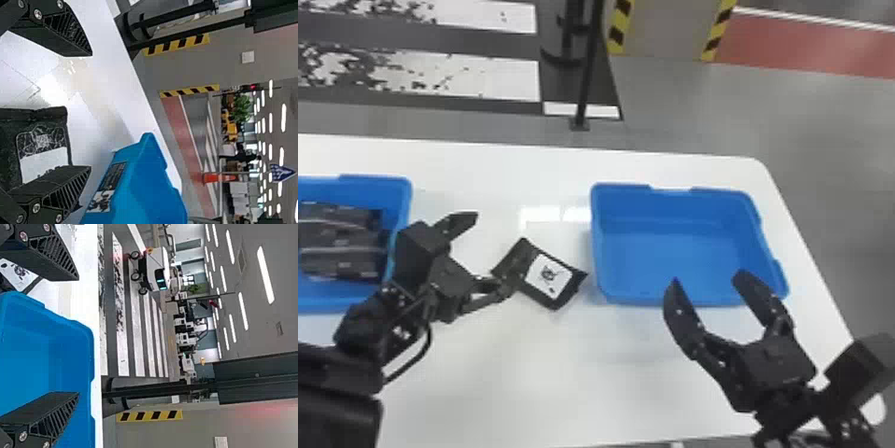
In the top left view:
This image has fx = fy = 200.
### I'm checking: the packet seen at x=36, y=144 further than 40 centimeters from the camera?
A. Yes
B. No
B

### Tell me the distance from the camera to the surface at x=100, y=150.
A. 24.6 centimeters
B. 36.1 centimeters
B

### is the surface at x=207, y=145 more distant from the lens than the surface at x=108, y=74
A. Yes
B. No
A

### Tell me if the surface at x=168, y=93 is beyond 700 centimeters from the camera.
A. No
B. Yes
A

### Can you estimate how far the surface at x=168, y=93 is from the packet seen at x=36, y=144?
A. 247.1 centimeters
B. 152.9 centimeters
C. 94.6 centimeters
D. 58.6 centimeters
A

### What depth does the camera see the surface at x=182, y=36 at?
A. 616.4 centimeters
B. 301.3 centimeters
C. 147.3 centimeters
C

